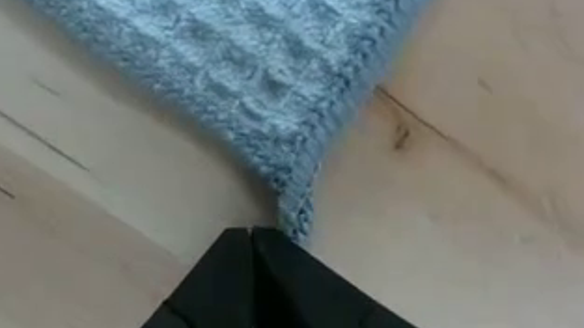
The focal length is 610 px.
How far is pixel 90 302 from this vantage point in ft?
0.344

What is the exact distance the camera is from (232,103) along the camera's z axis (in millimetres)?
97

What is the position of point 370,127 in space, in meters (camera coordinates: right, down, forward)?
(0.012, -0.006, 0.099)

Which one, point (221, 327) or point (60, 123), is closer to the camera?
point (221, 327)

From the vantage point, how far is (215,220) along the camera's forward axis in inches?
4.01

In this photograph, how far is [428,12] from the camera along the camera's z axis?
0.311ft

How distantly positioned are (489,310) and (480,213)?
18 millimetres

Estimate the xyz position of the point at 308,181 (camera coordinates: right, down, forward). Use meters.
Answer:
(0.002, 0.003, 0.101)

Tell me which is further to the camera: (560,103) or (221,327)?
(560,103)

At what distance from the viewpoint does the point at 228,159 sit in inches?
3.88

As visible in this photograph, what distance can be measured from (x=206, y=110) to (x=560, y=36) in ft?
0.179

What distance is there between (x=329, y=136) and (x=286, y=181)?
0.033ft

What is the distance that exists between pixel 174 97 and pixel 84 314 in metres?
0.043

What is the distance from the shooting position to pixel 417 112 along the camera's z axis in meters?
0.099

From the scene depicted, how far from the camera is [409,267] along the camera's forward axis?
0.107 metres

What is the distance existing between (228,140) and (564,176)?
0.054 meters

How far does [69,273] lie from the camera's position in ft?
0.338

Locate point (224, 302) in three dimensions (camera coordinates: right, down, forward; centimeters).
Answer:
(-0.8, 1.7, 7.5)

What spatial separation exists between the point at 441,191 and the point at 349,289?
0.029 meters

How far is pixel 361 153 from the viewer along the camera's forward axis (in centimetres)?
10.0
